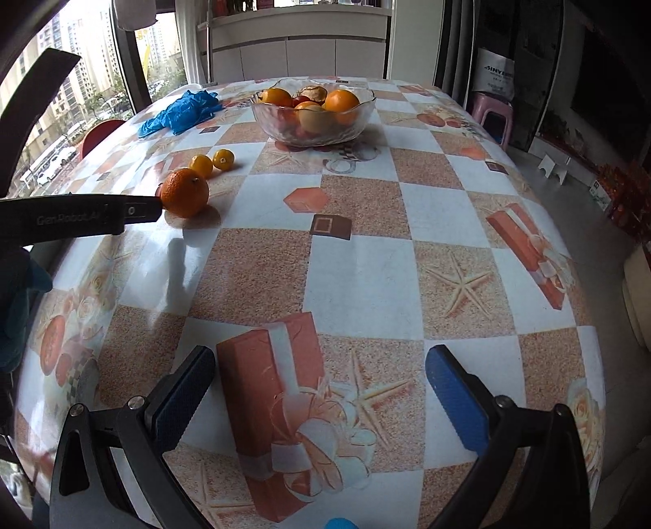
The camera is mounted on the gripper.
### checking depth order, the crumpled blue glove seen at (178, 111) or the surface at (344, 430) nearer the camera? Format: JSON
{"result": "surface at (344, 430)"}

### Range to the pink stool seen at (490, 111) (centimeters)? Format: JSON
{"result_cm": 98.9}

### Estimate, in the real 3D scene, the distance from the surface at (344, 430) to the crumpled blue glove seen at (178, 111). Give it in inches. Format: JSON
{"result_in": 16.6}

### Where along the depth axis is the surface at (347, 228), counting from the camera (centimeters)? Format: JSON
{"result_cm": 15.6}

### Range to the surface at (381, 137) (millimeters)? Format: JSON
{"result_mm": 234}

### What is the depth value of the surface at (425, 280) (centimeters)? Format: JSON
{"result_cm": 13.4}

